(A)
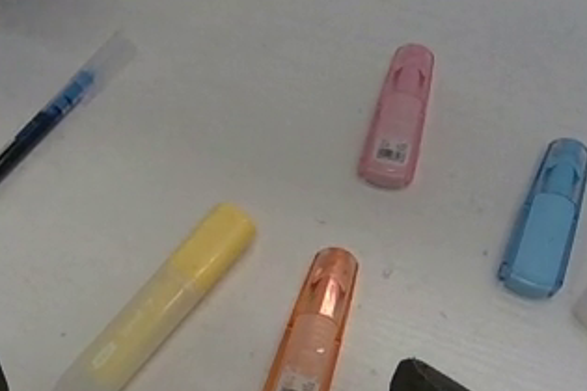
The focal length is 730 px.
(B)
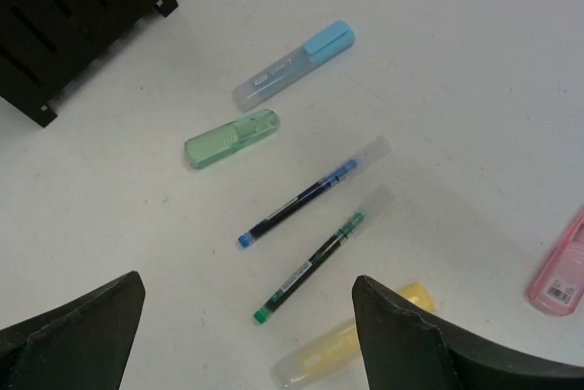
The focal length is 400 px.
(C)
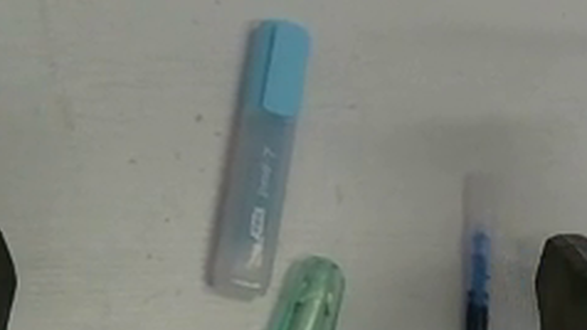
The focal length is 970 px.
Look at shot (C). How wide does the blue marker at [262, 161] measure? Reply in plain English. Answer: The estimated width of the blue marker at [262, 161] is 1.0 in.
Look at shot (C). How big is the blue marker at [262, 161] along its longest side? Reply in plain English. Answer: The real-world length of the blue marker at [262, 161] comes to approximately 4.6 in.
